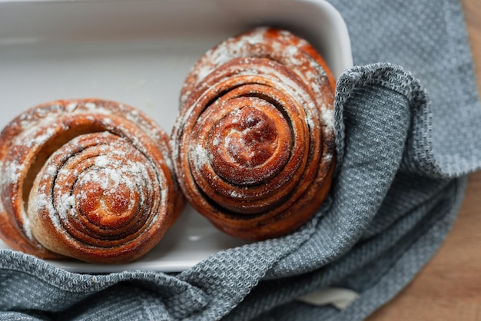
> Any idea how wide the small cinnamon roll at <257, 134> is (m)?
0.082 metres
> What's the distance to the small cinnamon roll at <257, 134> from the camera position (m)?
0.474 metres
